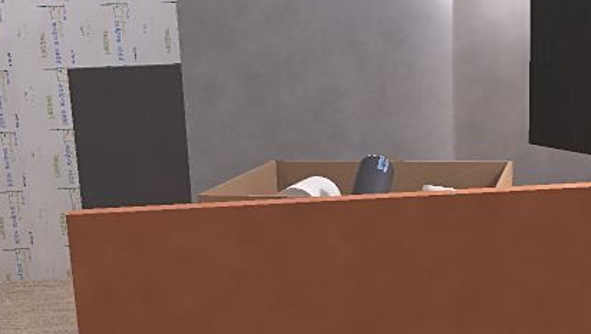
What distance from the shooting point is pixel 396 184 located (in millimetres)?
1352

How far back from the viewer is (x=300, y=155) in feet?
5.882

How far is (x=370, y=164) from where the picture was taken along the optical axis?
3.856 feet

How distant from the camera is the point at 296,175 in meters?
1.405

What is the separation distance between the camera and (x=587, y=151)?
1376 millimetres

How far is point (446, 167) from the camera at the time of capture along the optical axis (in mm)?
1320

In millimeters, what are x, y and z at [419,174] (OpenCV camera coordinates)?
(201, 12, 1336)

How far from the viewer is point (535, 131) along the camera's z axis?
1505 mm

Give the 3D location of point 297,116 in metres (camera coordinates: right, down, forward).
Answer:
(0.006, -0.106, 1.779)

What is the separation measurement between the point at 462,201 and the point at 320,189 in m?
0.487

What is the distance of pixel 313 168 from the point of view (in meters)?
1.393

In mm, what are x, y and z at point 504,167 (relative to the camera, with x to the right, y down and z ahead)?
(328, 0, 1291)

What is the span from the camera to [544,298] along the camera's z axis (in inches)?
30.29
